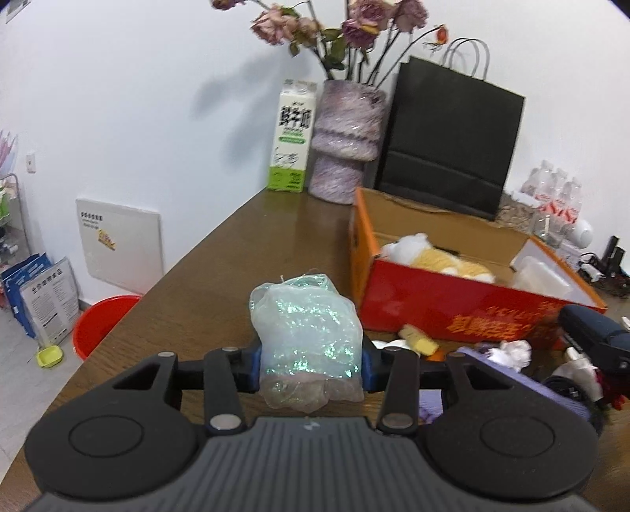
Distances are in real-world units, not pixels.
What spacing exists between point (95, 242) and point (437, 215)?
110.2 centimetres

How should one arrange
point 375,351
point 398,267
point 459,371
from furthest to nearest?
point 398,267
point 375,351
point 459,371

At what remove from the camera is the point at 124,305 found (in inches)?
33.93

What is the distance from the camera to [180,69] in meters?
0.59

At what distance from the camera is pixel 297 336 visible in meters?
0.12

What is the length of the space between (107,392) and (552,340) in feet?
1.27

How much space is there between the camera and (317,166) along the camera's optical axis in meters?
0.57

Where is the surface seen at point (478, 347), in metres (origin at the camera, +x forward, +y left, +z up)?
(0.247, -0.163, -0.082)

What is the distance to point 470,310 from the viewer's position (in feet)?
0.77

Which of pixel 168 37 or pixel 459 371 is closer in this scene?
pixel 459 371

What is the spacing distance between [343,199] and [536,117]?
548 mm

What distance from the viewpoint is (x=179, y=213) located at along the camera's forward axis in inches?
30.80

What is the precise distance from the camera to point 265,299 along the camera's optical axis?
12.9 centimetres

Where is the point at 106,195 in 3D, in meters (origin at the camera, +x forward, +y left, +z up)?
(0.793, 0.690, 0.230)

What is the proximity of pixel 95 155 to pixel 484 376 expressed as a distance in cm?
108.6

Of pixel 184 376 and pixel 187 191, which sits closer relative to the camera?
pixel 184 376

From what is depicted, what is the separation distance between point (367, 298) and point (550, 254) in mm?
362

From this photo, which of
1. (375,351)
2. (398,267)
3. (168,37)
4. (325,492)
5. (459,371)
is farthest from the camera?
(168,37)

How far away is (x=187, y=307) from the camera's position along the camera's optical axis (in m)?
0.24

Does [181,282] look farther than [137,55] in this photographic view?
No

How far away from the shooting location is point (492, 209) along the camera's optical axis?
20.56 inches

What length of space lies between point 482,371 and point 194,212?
0.81 meters

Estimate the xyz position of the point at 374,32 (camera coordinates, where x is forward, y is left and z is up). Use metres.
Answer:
(0.347, -0.097, 0.361)
